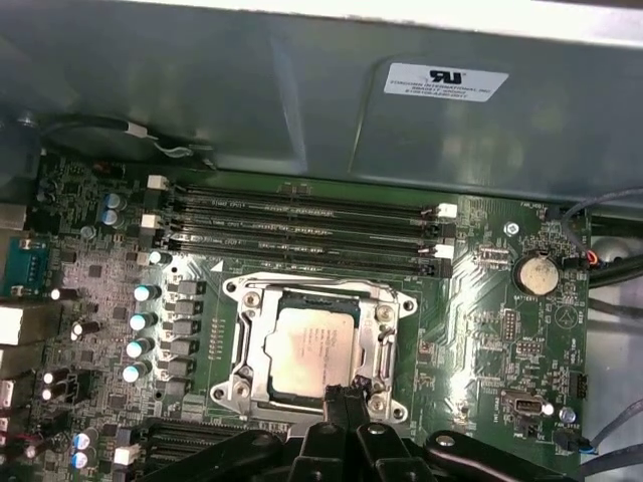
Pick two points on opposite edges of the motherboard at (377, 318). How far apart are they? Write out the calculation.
Physical span: about 28.8 cm
Edges: (22, 318), (585, 318)
Span in pixels = 585 - 22 = 563 px
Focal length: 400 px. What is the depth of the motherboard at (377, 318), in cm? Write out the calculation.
Depth = focal length * physical span / span in pixels = 400 * 28.8 / 563 = 20.5 cm
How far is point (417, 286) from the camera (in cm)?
21.6
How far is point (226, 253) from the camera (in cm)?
21.7
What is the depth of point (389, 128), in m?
0.15
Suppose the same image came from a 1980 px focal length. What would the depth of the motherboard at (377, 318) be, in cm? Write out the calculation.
Depth = focal length * physical span / span in pixels = 1980 * 28.8 / 563 = 101.3 cm
